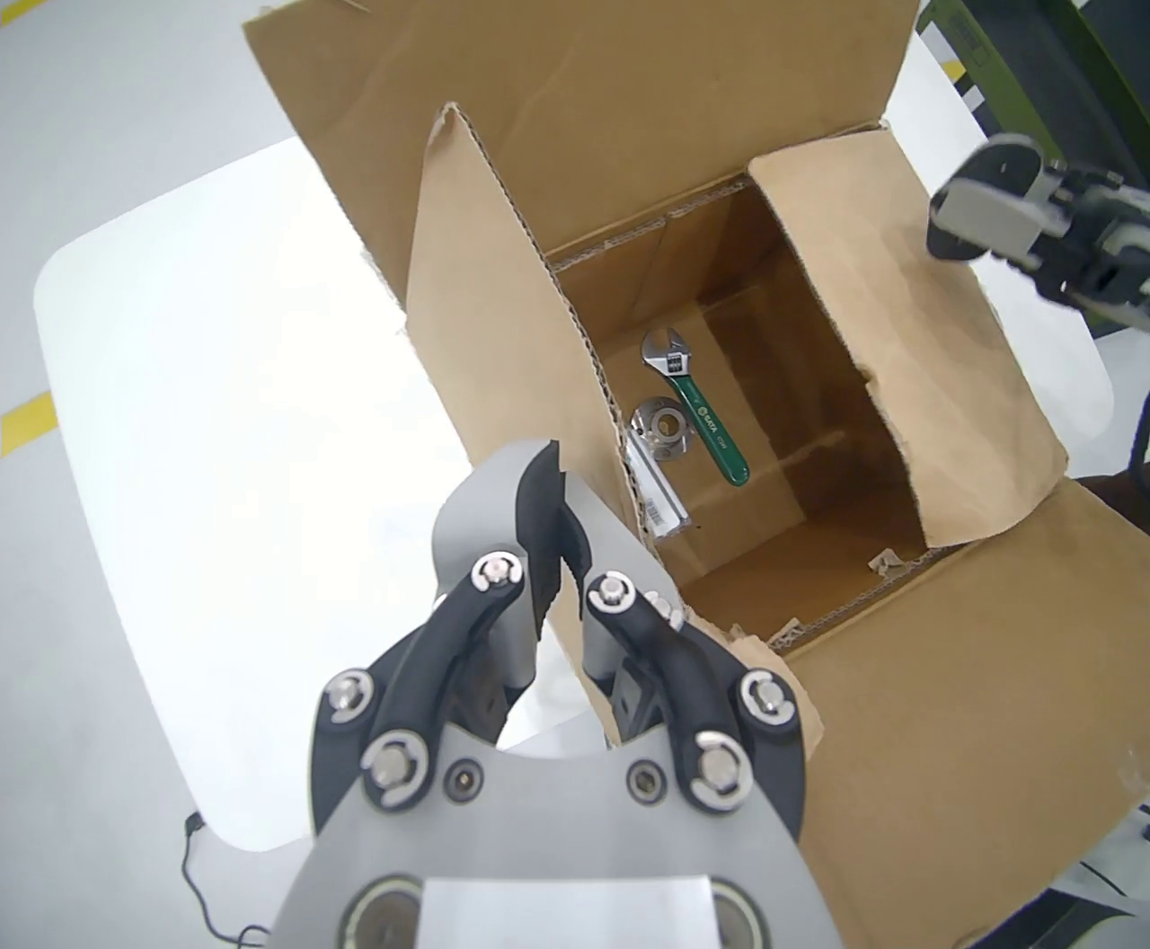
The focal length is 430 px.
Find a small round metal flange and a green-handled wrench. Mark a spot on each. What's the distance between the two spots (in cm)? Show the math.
Small round metal flange: pixel (662, 428), depth ≈ 37.5 cm
Green-handled wrench: pixel (696, 415), depth ≈ 37.1 cm
Gap across the image ≈ 3.1 cm
Depth gap = 37.5 − 37.1 = 0.4 cm
Distance = √(gap across the image² + depth gap²) = √(3.1² + 0.4²) = 3.1 cm
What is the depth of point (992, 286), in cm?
41.0
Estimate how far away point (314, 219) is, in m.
0.38
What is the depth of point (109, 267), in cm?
37.0
